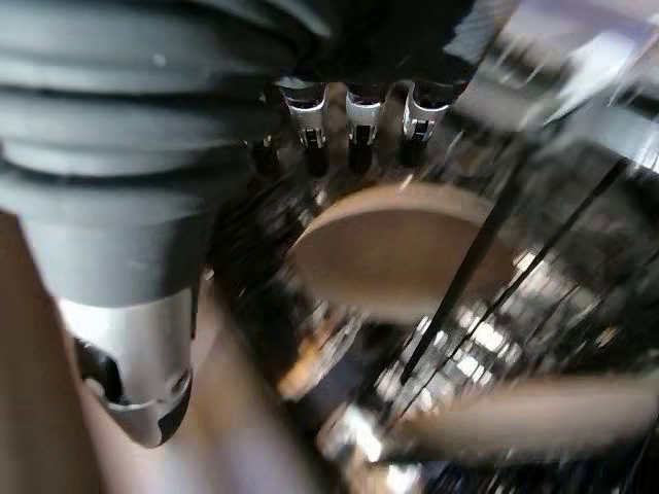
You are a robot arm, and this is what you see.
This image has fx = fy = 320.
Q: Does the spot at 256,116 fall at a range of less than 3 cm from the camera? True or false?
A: false
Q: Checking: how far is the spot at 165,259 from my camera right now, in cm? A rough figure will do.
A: 7
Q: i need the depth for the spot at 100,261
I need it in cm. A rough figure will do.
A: 6
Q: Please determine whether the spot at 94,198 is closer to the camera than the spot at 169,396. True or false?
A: true
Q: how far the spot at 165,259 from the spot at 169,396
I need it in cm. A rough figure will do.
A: 4
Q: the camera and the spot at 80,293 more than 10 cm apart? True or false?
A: false
